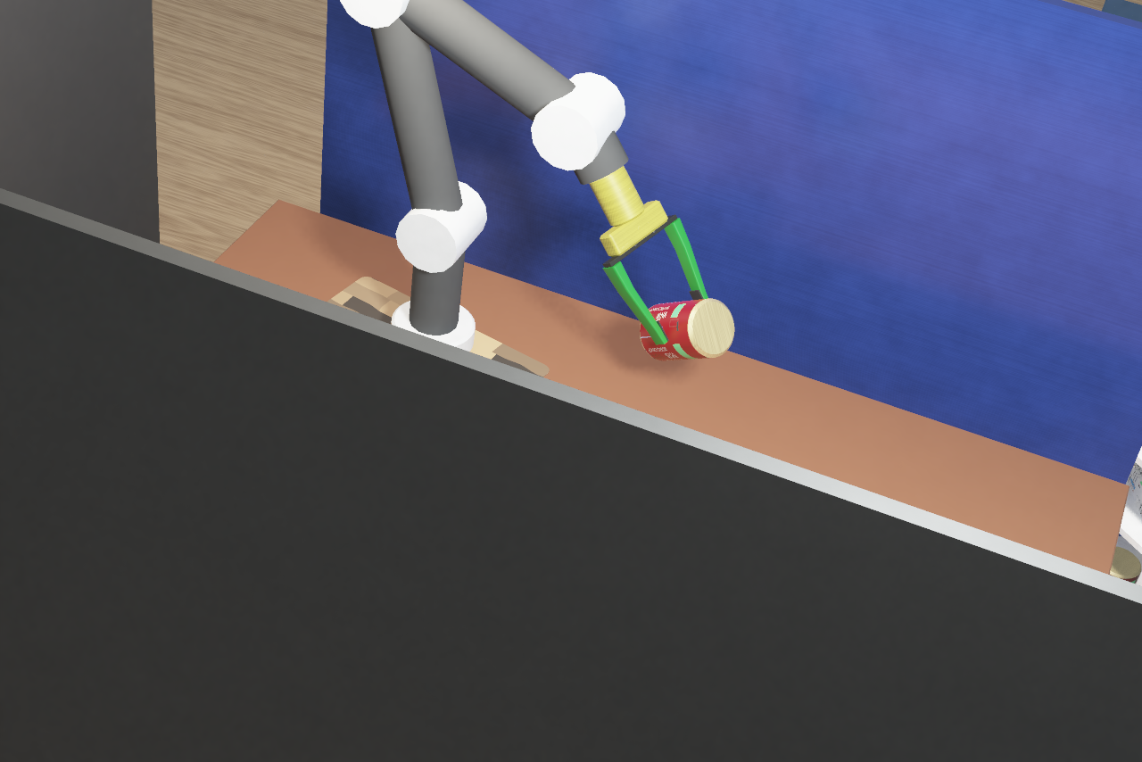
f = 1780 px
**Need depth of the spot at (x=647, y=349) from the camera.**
about 7.5 ft

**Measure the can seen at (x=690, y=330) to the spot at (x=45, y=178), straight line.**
about 3.1 ft

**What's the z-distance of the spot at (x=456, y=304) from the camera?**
about 7.8 ft

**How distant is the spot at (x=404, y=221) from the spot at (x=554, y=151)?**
about 0.8 ft

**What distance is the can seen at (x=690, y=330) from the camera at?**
about 7.2 ft

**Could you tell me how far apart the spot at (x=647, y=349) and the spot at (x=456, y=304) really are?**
about 0.9 ft

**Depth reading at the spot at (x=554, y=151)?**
about 7.1 ft

